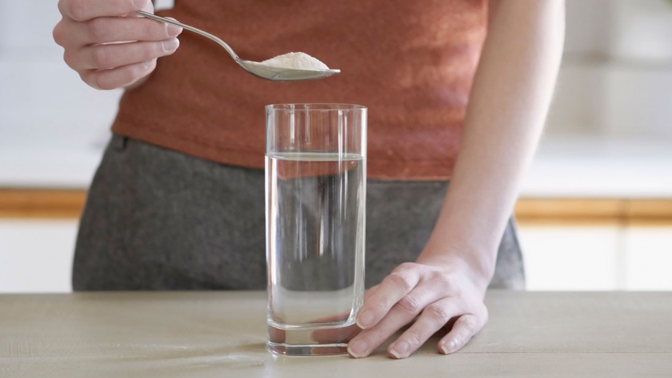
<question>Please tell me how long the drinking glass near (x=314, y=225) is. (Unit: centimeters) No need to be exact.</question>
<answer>15 cm.</answer>
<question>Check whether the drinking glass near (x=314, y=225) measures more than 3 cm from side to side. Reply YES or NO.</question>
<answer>YES.</answer>
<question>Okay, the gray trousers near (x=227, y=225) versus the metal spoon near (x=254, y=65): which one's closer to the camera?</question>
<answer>The metal spoon.</answer>
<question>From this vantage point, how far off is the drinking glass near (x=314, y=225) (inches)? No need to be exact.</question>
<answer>28 in.</answer>
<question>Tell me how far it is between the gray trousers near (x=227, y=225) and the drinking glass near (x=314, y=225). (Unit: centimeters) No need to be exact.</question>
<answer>29 cm.</answer>
